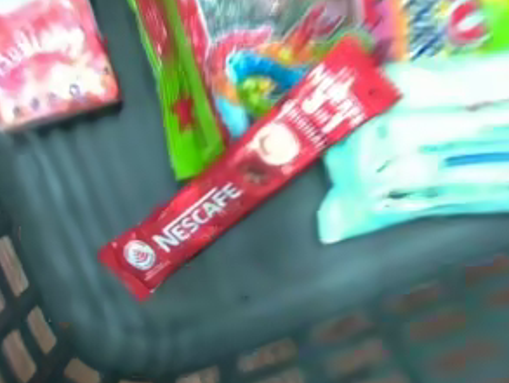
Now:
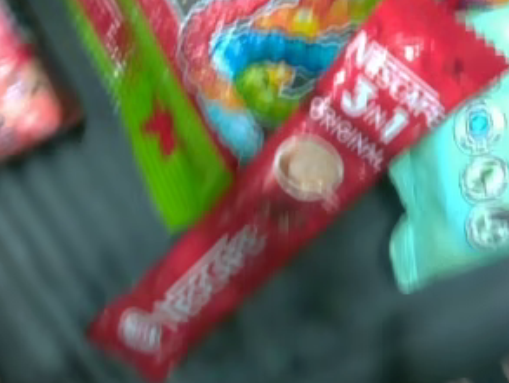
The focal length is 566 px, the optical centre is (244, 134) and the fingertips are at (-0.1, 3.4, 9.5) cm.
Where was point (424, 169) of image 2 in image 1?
[348, 157]
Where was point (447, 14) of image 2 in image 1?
[370, 62]
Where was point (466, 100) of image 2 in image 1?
[377, 114]
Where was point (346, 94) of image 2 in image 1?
[306, 101]
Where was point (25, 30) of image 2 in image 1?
[100, 34]
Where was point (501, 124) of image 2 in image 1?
[396, 134]
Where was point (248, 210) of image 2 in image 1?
[233, 169]
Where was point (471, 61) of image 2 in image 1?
[382, 91]
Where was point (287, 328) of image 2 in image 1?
[240, 268]
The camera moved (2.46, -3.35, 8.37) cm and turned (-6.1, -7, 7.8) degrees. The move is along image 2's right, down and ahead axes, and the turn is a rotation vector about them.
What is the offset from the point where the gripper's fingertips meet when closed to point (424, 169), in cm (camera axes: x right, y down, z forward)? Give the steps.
In image 1: (348, 157)
Lens distortion: small
With the camera's turn undone = (348, 157) rotated by (6.1, 7, -7.8) degrees = (420, 77)
Shift in y = 77 - 169 = -92 px
Pixels from centre = 77 - 134 = -57 px
Depth = (focal length · move down - pixels from centre · move ahead) / shift = (566 · (-3.35) - (-57) · 8.37) / (-92) = (-1896.1 - (-477.09)) / (-92) = -1419.01 / (-92) = 15.4 cm
Right of the camera = (x - centre x) · depth / focal length = (424 - 244) · 15.4 / 566 = 4.9 cm
Down from the camera = (y - centre y) · depth / focal length = (169 - 134) · 15.4 / 566 = 1.0 cm
Offset = (right, down, depth) - fingertips = (4.9, 1.0, 15.4) - (-0.1, 3.4, 9.5) = (5.0, -2.4, 5.9) cm
If I closed now, would that point be between the fingertips? no
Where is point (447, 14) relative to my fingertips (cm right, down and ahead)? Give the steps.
In image 1: (370, 62)
Lens distortion: small
With the camera's turn undone = (370, 62) rotated by (6.1, 7, -7.8) degrees = (432, -26)
Shift in y = -26 - 14 = -40 px
Pixels from centre = -26 - 134 = -160 px
Depth = (focal length · move down - pixels from centre · move ahead) / shift = (566 · (-3.35) - (-160) · 8.37) / (-40) = (-1896.1 - (-1339.2)) / (-40) = -556.9 / (-40) = 13.9 cm
Right of the camera = (x - centre x) · depth / focal length = (447 - 244) · 13.9 / 566 = 5.0 cm
Down from the camera = (y - centre y) · depth / focal length = (14 - 134) · 13.9 / 566 = -2.9 cm
Offset = (right, down, depth) - fingertips = (5.0, -2.9, 13.9) - (-0.1, 3.4, 9.5) = (5.1, -6.3, 4.4) cm
If I closed now, would that point be between the fingertips? no
